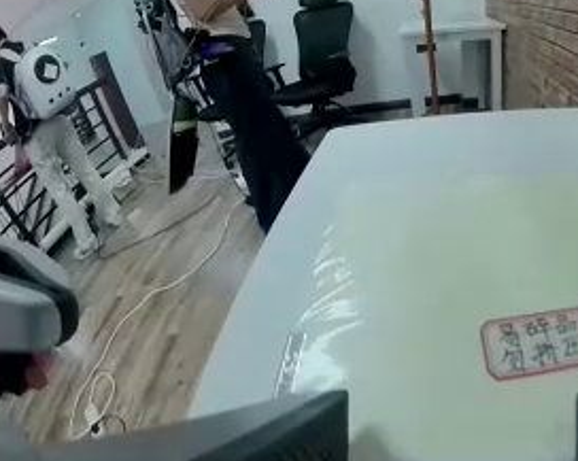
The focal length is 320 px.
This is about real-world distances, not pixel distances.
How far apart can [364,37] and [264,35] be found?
0.816 m

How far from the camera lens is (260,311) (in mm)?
267

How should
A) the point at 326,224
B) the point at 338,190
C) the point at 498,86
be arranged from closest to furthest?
the point at 326,224 < the point at 338,190 < the point at 498,86

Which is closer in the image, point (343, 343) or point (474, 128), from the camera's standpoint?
point (343, 343)

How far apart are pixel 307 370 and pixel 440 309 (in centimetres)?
9.7

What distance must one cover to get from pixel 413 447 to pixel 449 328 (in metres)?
0.078

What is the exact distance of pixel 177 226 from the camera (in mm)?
2220

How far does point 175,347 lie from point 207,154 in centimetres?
207.9

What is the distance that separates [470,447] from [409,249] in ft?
0.530

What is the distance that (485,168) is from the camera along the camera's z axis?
303mm

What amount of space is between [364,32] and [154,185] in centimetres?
216.4

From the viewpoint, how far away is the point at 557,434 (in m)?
0.100

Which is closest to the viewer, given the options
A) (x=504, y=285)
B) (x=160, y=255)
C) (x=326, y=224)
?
(x=504, y=285)

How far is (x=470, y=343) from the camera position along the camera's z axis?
164 mm

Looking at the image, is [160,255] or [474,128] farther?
[160,255]

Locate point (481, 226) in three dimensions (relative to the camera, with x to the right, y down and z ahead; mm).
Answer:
(160, -4, 238)

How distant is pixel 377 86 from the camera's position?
2.613m

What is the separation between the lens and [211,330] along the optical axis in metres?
1.385

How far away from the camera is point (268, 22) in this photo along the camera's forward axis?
8.647ft

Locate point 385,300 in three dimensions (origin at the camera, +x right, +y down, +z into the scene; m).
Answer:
(0.066, 0.051, 0.221)

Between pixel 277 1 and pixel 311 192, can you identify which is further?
pixel 277 1

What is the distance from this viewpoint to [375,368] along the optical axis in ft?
0.601

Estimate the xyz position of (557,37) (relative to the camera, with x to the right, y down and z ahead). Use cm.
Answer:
(76.4, -65.4, 66.8)
